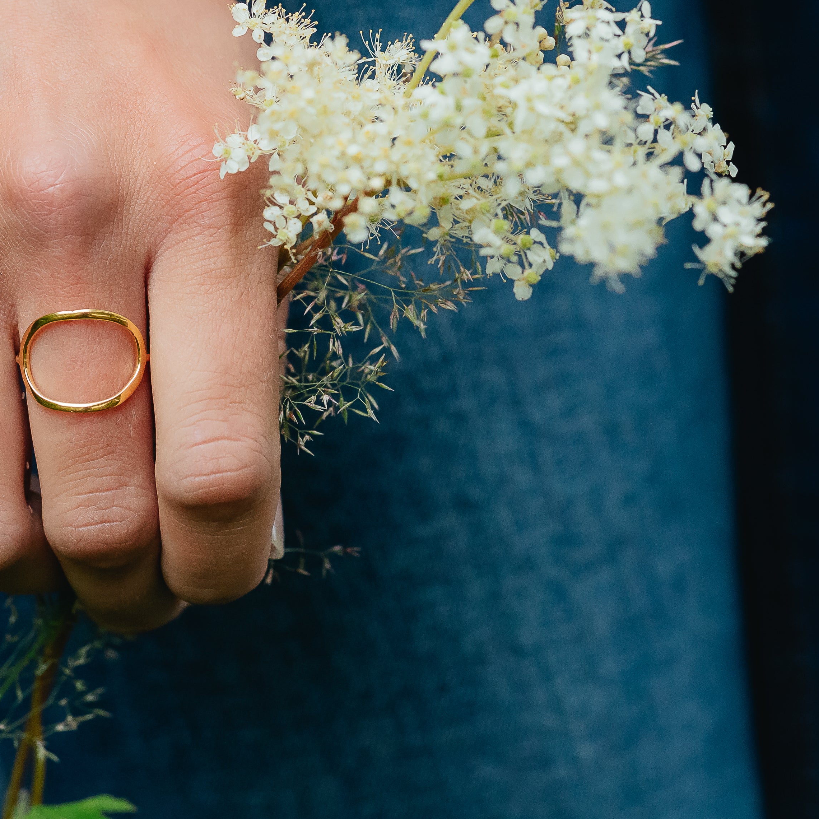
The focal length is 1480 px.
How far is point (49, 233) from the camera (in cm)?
22.6
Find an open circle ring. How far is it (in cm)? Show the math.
Position in the image: (72, 319)
Edge pixels: (19, 361), (145, 357)
Size in pixels = sqrt((145 - 19)**2 + (361 - 357)**2) = 126 px
True size ~ 1.9 cm
Depth = focal length * true size / size in pixels = 1480 * 1.9 / 126 = 22.3 cm
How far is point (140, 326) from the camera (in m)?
0.232
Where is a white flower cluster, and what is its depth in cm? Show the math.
Position in the image: (498, 97)
Edge pixels: (238, 86), (712, 109)
Size in pixels = sqrt((712 - 238)**2 + (109 - 86)**2) = 475 px
True size ~ 6.8 cm
Depth = focal length * true size / size in pixels = 1480 * 6.8 / 475 = 21.2 cm
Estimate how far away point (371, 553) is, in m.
0.304
